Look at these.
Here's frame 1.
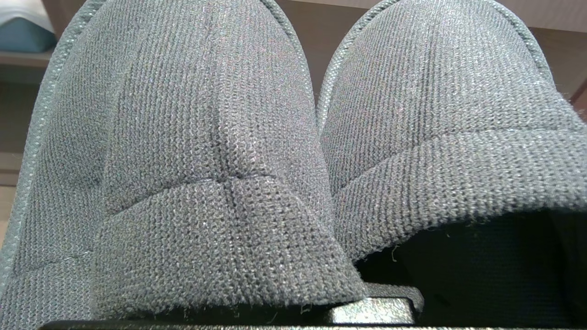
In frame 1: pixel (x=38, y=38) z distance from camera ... 67.0 cm
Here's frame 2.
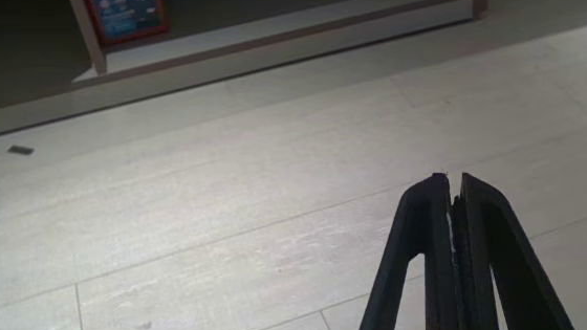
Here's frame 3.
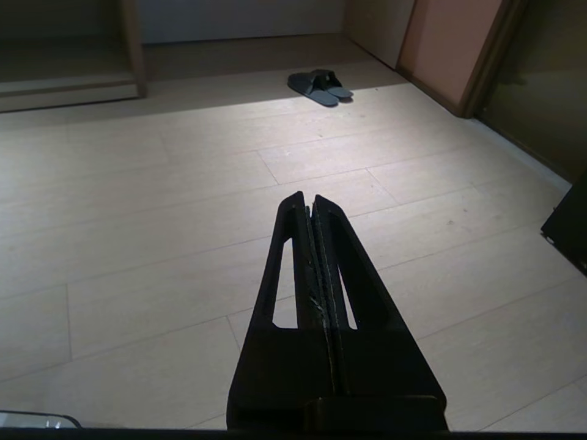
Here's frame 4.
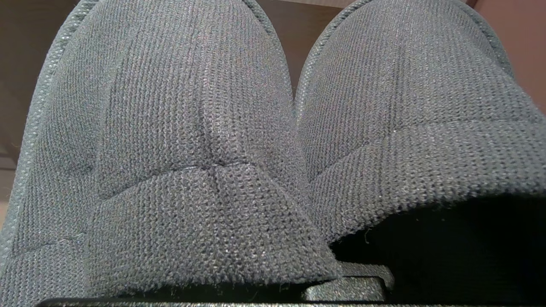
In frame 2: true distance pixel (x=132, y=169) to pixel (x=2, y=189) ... 21.4 cm
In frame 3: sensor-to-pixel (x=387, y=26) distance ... 191.3 cm
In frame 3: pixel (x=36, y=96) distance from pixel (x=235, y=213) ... 87.1 cm
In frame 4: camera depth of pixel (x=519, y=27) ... 46.2 cm
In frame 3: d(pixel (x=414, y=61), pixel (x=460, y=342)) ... 139.1 cm
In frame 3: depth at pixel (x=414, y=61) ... 182.6 cm
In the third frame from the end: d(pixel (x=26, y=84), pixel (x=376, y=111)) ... 64.9 cm
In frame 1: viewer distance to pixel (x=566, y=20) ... 60.7 cm
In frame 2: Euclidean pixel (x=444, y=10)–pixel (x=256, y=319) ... 86.5 cm
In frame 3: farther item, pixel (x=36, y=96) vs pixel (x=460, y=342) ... Pixel (x=36, y=96)
